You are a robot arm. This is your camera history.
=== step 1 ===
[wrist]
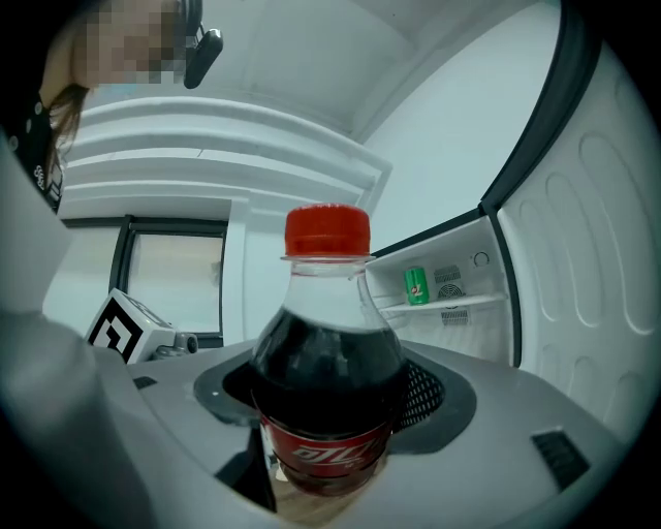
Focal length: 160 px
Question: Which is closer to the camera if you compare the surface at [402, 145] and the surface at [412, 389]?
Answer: The surface at [412, 389] sits closer.

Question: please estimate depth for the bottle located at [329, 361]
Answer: Around 6.2 cm.

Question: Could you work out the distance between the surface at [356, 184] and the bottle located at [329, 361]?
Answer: They're about 135.7 cm apart.

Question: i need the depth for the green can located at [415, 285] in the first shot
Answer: Roughly 42.6 cm.

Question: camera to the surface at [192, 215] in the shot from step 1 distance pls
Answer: 93.1 cm or so.

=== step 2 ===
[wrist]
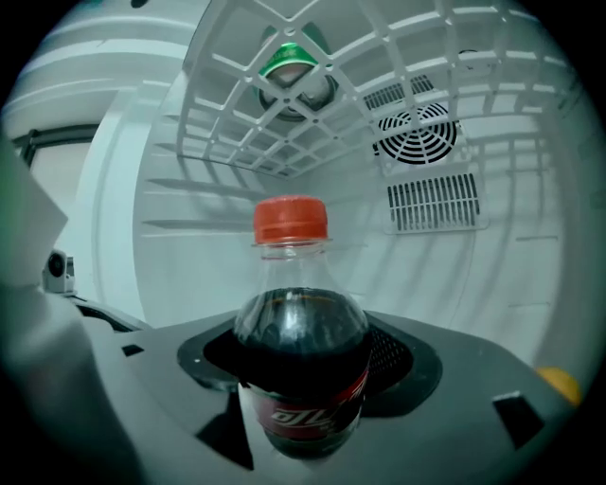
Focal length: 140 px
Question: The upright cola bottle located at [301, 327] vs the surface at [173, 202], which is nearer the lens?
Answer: Going with the upright cola bottle located at [301, 327].

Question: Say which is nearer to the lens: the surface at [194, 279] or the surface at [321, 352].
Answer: The surface at [321, 352], I think.

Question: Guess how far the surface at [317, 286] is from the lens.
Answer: The surface at [317, 286] sits about 7.5 cm away.

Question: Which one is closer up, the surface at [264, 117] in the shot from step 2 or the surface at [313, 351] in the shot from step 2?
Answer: The surface at [313, 351] in the shot from step 2, it seems.

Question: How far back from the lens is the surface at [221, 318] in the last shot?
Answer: 8.1 cm or so.

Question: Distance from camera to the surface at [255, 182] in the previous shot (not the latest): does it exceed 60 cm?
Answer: Yes.

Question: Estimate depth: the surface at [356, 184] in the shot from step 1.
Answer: I'd say 120.3 cm.

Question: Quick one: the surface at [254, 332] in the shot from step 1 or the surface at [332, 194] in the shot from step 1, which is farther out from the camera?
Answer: I'd go with the surface at [332, 194] in the shot from step 1.

